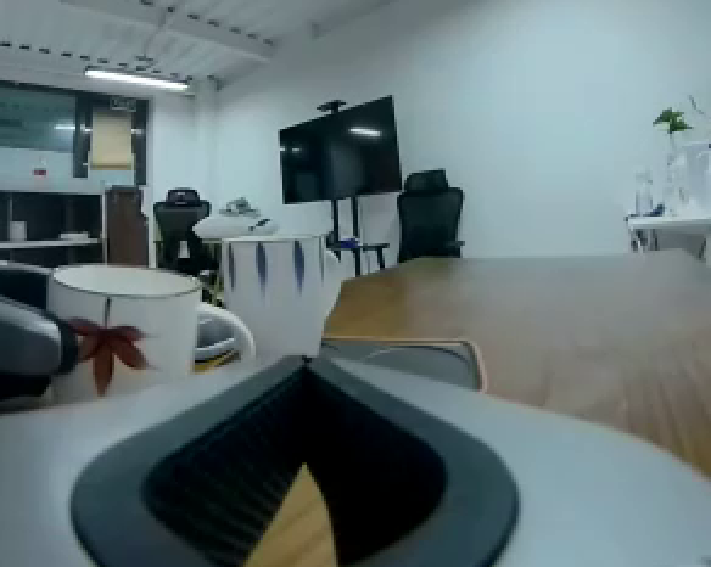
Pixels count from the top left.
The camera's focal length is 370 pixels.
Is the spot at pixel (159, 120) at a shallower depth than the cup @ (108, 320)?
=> No.
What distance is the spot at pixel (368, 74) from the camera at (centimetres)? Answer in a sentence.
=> The z-distance from the camera to the spot at pixel (368, 74) is 287.0 cm.
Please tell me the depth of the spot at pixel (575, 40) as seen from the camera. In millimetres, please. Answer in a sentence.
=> The camera is separated from the spot at pixel (575, 40) by 1878 mm.
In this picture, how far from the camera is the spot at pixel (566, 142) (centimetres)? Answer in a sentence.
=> Looking through the camera, the spot at pixel (566, 142) is about 210.5 cm away.
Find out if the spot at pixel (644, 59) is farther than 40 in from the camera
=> Yes.
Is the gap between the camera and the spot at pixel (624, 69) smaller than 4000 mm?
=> Yes.
